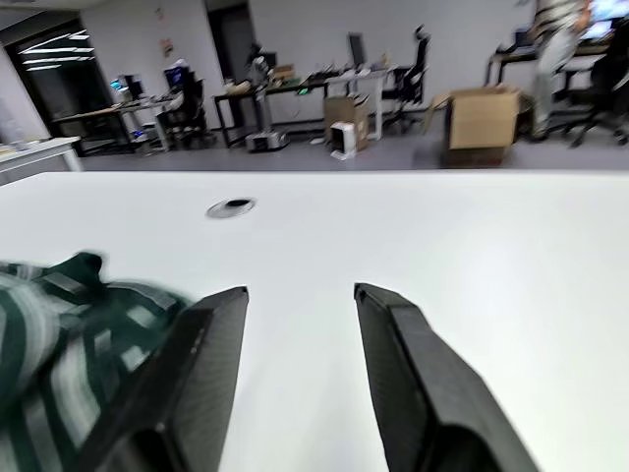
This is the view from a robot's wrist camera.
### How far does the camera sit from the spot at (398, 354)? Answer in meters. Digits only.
0.063

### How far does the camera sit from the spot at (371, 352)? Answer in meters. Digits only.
0.082

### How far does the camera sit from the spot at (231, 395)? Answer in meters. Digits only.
0.081

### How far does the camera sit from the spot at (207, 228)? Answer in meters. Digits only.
0.327

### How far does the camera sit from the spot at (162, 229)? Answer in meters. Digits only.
0.342

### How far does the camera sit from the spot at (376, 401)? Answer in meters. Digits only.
0.076

